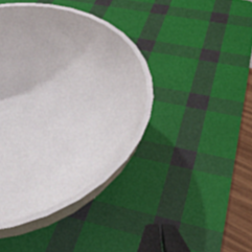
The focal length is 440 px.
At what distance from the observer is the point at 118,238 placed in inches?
9.55

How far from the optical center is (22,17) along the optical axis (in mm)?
302

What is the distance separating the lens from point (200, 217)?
0.824 ft

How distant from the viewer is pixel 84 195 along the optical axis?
0.197 metres

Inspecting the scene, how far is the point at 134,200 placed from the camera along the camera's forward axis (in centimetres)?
25.9

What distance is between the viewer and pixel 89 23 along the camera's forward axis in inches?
11.39
